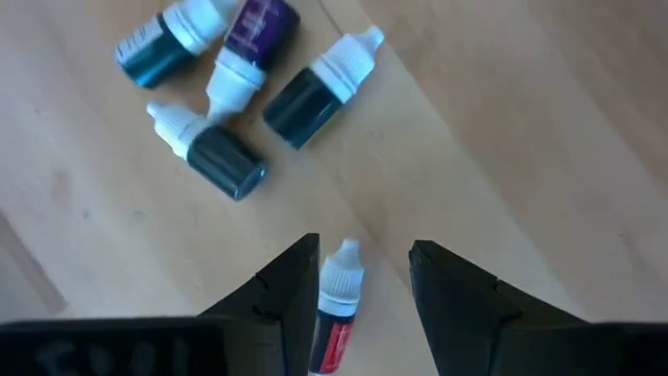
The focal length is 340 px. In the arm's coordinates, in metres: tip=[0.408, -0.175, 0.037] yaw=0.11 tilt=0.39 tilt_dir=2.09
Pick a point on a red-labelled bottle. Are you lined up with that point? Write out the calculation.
Red-labelled bottle: pixel (336, 312)
Spot straight below the gripper: (372, 241)
Gap right in the image ≈ -0.013 m
Gap up in the image ≈ -0.025 m
Image right, in the arm's axes = (cos(yaw), sin(yaw)) = (cos(0.11), sin(0.11)) = (0.994, 0.110)
Image up, in the arm's axes = (-sin(yaw), cos(yaw)) = (-0.110, 0.994)
Move = gap right × image right + gap up × image up = -0.013 × (0.994, 0.110) + (-0.025) × (-0.110, 0.994) = (-0.010, -0.026) m
New position = tip + move = (0.408, -0.175) + (-0.010, -0.026) = (0.398, -0.201) m
Distance to move = √((-0.010)² + (-0.026)²) = 0.028 m
Lined up (within 0.02 m)? 0.028 ≥ 0.02, so no
